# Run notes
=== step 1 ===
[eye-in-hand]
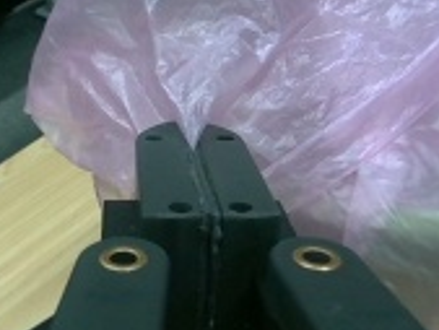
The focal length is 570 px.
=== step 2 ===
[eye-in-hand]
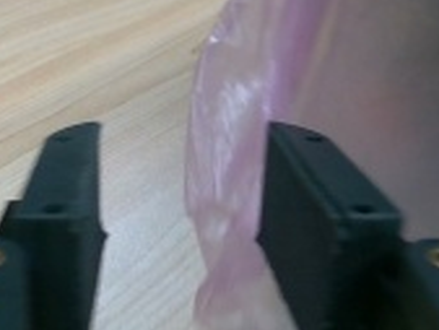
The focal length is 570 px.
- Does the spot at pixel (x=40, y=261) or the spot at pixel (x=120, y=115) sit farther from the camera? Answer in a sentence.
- Between the spot at pixel (x=40, y=261) and the spot at pixel (x=120, y=115), the more distant from the lens is the spot at pixel (x=120, y=115).
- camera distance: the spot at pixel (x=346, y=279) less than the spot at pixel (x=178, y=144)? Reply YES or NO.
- YES
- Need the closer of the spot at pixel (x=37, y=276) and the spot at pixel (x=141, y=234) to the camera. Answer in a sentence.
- In this photo, of the spot at pixel (x=37, y=276) and the spot at pixel (x=141, y=234), the one closer to the camera is the spot at pixel (x=37, y=276).
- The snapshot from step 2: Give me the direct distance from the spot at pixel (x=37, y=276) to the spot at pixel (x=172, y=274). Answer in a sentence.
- A string stretched from the spot at pixel (x=37, y=276) to the spot at pixel (x=172, y=274) would measure 14.2 centimeters.
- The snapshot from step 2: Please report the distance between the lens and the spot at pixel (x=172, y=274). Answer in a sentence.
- From the lens, the spot at pixel (x=172, y=274) is about 21.8 centimeters away.
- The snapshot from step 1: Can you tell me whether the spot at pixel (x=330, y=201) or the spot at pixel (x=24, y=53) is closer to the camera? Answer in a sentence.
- Between the spot at pixel (x=330, y=201) and the spot at pixel (x=24, y=53), the one that comes first in depth is the spot at pixel (x=330, y=201).
